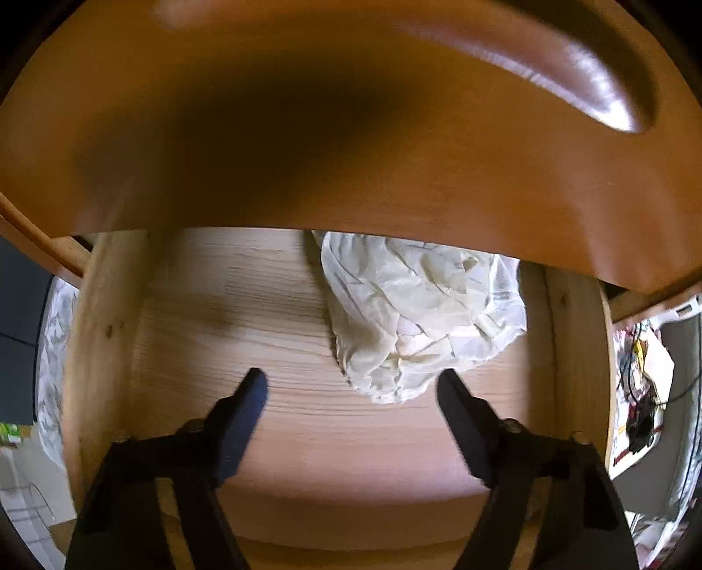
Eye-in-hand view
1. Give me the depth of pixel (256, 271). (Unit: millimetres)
181 millimetres
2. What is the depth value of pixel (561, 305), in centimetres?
16.7 centimetres
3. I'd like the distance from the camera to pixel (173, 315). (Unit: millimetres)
165 millimetres
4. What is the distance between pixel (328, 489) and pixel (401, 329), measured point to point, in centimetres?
11.2 centimetres
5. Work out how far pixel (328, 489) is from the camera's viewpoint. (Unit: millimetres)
141 millimetres
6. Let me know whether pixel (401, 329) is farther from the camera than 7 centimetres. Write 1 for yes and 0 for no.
1
